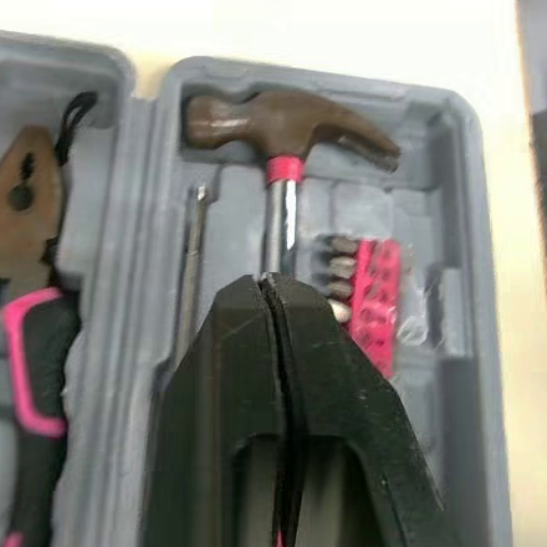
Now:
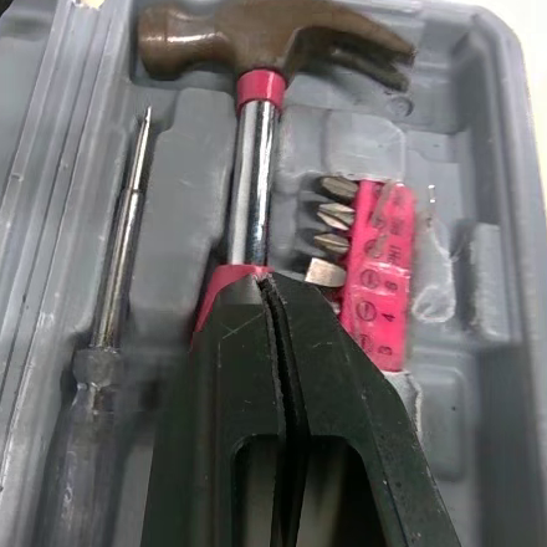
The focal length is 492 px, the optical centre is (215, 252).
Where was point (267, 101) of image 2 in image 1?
[290, 180]
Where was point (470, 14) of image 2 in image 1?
[443, 97]
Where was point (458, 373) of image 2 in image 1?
[428, 382]
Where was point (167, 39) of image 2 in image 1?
[210, 125]
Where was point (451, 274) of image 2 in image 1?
[425, 308]
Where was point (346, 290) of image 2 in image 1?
[350, 324]
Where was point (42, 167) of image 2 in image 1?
[124, 237]
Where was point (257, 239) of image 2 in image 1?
hidden
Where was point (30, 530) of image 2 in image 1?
[141, 500]
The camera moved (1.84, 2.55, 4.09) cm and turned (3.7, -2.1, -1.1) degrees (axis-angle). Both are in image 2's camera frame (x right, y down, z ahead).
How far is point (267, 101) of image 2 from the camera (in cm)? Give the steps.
Same point in image 1: (290, 180)
Lens distortion: small
With the camera's turn undone = (290, 180) rotated by (-3.7, 2.1, 1.1) degrees = (309, 213)
Disparity in y = 213 − 101 = 112 px
Pixels from centre = 213 − 252 = -39 px
Depth = (focal length × move down − pixels from centre × move ahead) ÷ disparity = (492 × 2.55 − (-39) × 4.09) ÷ 112 = (1254.6 − (-159.51)) ÷ 112 = 1414.11 ÷ 112 = 12.6 cm
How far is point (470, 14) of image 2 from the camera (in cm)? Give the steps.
Same point in image 1: (443, 97)
Lens distortion: small
With the camera's turn undone = (443, 97) rotated by (-3.7, 2.1, 1.1) degrees = (464, 133)
Disparity in y = 133 − 14 = 119 px
Pixels from centre = 133 − 252 = -119 px
Depth = (focal length × move down − pixels from centre × move ahead) ÷ disparity = (492 × 2.55 − (-119) × 4.09) ÷ 119 = (1254.6 − (-486.71)) ÷ 119 = 1741.31 ÷ 119 = 14.6 cm
